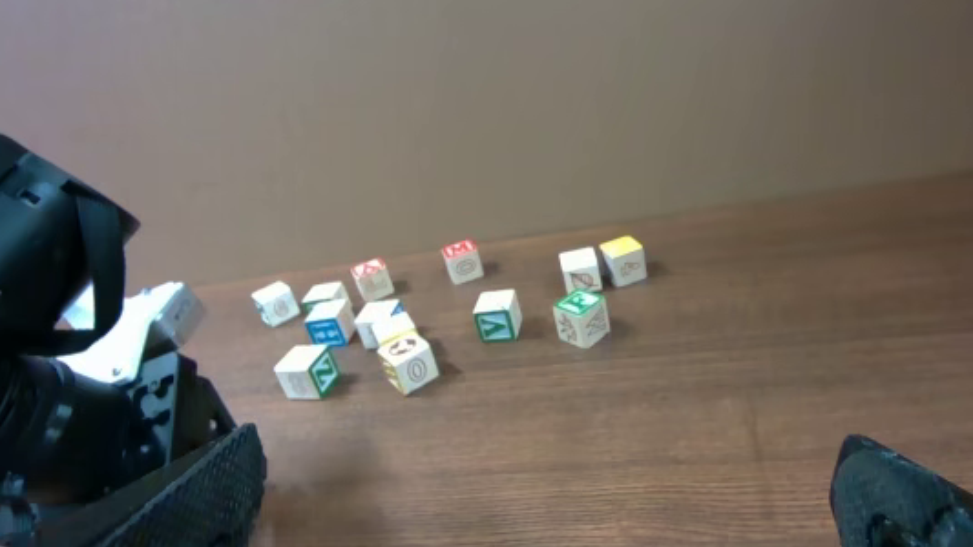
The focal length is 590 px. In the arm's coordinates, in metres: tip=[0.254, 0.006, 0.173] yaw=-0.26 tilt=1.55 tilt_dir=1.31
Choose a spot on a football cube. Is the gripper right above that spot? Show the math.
Football cube: pixel (579, 310)
Spot straight below the gripper: below the picture
Gap right in the picture: about -0.008 m
Gap up in the picture: about 0.300 m
Picture right, in the arm's axes = (cos(yaw), sin(yaw)) = (cos(-0.26), sin(-0.26)) = (0.966, -0.257)
Picture up, in the arm's axes = (-sin(yaw), cos(yaw)) = (0.257, 0.966)
Move = gap right * picture right + gap up * picture up = -0.008 * (0.966, -0.257) + 0.300 * (0.257, 0.966) = (0.069, 0.292) m
New position = tip + move = (0.254, 0.006) + (0.069, 0.292) = (0.323, 0.298) m
Distance to move = sqrt(0.069^2 + 0.292^2) = 0.300 m
Lined up (within 0.02 m)? 0.300 >= 0.02, so no
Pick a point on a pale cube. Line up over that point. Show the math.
Pale cube: pixel (409, 358)
Spot straight below the gripper: below the picture
Gap right in the picture: about -0.131 m
Gap up in the picture: about 0.274 m
Picture right, in the arm's axes = (cos(yaw), sin(yaw)) = (cos(-0.26), sin(-0.26)) = (0.966, -0.257)
Picture up, in the arm's axes = (-sin(yaw), cos(yaw)) = (0.257, 0.966)
Move = gap right * picture right + gap up * picture up = -0.131 * (0.966, -0.257) + 0.274 * (0.257, 0.966) = (-0.056, 0.298) m
New position = tip + move = (0.254, 0.006) + (-0.056, 0.298) = (0.198, 0.304) m
Distance to move = sqrt((-0.056)^2 + 0.298^2) = 0.303 m
Lined up to begin with (within 0.02 m)? 0.303 >= 0.02, so no
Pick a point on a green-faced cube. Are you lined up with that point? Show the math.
Green-faced cube: pixel (307, 372)
Spot straight below the gripper: below the picture
Gap right in the picture: about -0.212 m
Gap up in the picture: about 0.280 m
Picture right, in the arm's axes = (cos(yaw), sin(yaw)) = (cos(-0.26), sin(-0.26)) = (0.966, -0.257)
Picture up, in the arm's axes = (-sin(yaw), cos(yaw)) = (0.257, 0.966)
Move = gap right * picture right + gap up * picture up = -0.212 * (0.966, -0.257) + 0.280 * (0.257, 0.966) = (-0.133, 0.325) m
New position = tip + move = (0.254, 0.006) + (-0.133, 0.325) = (0.121, 0.331) m
Distance to move = sqrt((-0.133)^2 + 0.325^2) = 0.351 m
Lined up (within 0.02 m)? 0.351 >= 0.02, so no
